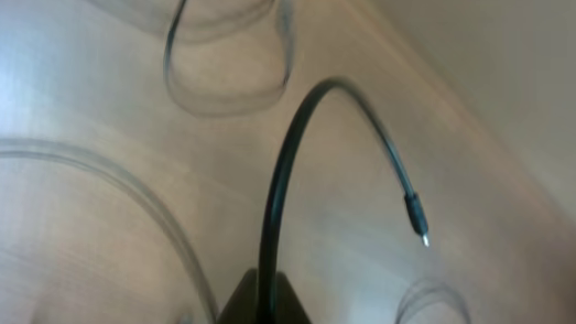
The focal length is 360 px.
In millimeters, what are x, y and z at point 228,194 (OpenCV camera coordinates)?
(-59, 32, 352)

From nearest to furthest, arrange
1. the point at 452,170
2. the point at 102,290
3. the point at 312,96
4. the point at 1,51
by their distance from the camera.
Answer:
the point at 1,51, the point at 102,290, the point at 312,96, the point at 452,170

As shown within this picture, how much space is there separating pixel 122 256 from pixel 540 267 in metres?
0.648

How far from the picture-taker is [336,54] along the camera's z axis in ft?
1.296

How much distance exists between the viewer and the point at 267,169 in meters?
0.369

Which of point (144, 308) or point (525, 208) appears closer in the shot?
point (144, 308)

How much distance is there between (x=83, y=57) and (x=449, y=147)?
0.441 metres

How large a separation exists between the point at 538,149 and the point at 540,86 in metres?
0.146

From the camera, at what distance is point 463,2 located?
34.8 cm

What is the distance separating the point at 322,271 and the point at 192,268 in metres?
0.150

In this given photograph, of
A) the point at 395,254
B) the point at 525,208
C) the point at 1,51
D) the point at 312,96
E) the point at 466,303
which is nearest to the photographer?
the point at 1,51

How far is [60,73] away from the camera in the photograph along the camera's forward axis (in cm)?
27.8

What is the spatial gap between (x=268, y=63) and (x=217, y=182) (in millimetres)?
129

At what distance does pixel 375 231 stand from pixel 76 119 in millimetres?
343

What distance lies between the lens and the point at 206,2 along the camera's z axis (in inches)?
12.85

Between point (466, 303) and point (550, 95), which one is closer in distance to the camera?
point (550, 95)

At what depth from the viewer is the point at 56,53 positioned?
27.6 centimetres

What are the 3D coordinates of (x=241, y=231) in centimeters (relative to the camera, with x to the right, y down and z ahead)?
(-4.8, 7.1, 36.2)

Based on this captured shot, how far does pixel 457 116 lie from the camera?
0.489 meters

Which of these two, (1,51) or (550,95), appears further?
(550,95)

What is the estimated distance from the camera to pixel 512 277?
0.580 metres

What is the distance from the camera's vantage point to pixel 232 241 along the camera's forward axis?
359 millimetres

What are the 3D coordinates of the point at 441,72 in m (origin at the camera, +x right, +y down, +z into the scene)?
(0.193, -0.114, 0.461)
